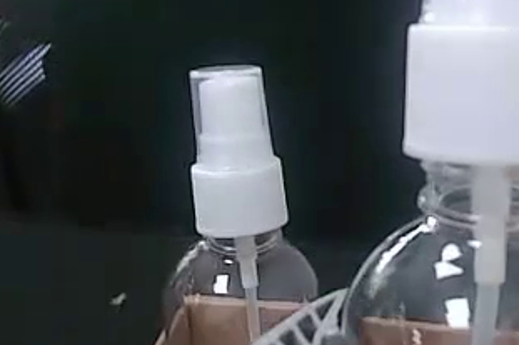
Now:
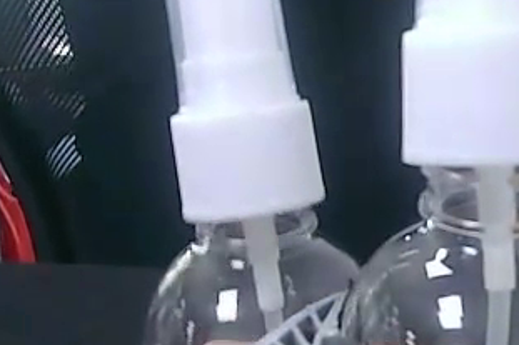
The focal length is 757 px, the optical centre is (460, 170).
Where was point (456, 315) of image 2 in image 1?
moved
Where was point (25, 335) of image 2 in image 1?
[17, 293]
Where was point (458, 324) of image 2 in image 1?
moved
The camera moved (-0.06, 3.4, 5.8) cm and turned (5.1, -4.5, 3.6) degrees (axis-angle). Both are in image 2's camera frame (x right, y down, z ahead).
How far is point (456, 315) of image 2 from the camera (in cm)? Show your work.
Same point in image 1: it moved, so can't triangulate
Depth ≈ 10.6 cm
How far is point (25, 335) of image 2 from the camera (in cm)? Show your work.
Same point in image 1: (17, 293)
Lens distortion: small
Corrected for the turn = (17, 293) rotated by (-5.1, 4.5, -3.6) degrees = (96, 382)
Shift in x = 96 - 25 = 71 px
Pixels from centre = 96 - 460 = -364 px
Depth = (focal length · move right - pixels from centre · move ahead) / shift = (757 · (-0.06) - (-364) · 5.8) / 71 = (-45.42 - (-2111.2)) / 71 = 2065.78 / 71 = 29.1 cm
